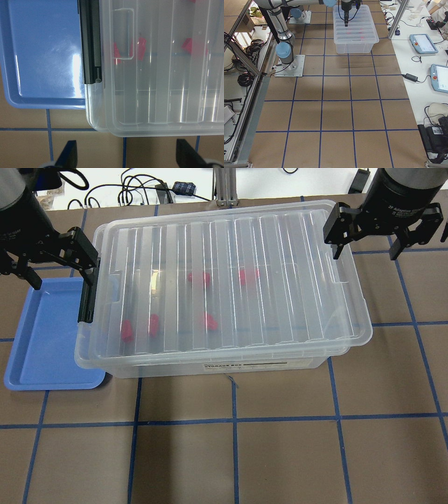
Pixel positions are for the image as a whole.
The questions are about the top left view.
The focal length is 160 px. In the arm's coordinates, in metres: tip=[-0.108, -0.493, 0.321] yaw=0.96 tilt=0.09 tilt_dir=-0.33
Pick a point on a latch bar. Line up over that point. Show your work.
Latch bar: at (90, 41)
Spot straight below the gripper: (115, 82)
Error right in the picture ~ -0.046 m
Error up in the picture ~ 0.106 m
Picture right, in the arm's axes = (cos(yaw), sin(yaw)) = (cos(0.96), sin(0.96)) = (0.574, 0.819)
Picture up, in the arm's axes = (-sin(yaw), cos(yaw)) = (-0.819, 0.574)
Move = error right * picture right + error up * picture up = -0.046 * (0.574, 0.819) + 0.106 * (-0.819, 0.574) = (-0.113, 0.023) m
Goal = tip + move = (-0.108, -0.493) + (-0.113, 0.023) = (-0.221, -0.470) m
Length of the move = sqrt((-0.113)**2 + 0.023**2) = 0.115 m
Lined up to begin with (within 0.02 m)? 0.115 >= 0.02, so no
